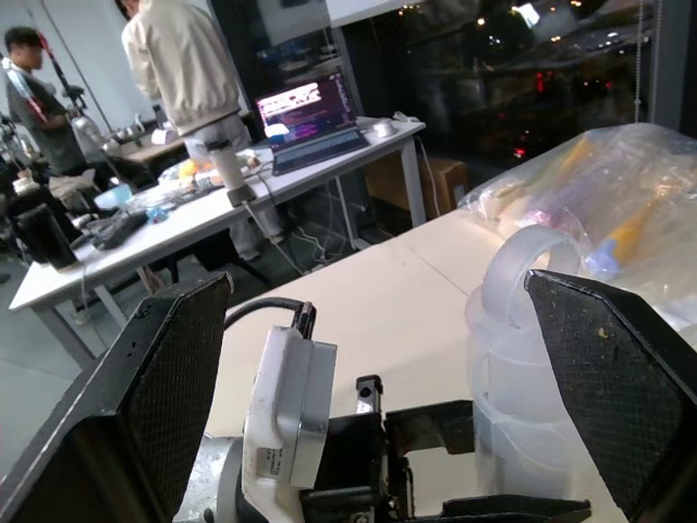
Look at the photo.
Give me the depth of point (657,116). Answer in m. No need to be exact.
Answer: Approximately 0.89 m
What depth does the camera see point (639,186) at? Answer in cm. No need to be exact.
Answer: Approximately 56 cm
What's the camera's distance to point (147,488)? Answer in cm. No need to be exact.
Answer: Approximately 6 cm
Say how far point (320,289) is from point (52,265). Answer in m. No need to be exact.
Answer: Approximately 1.06 m
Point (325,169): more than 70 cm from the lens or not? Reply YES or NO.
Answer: YES
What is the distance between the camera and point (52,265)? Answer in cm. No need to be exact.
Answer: Approximately 130 cm
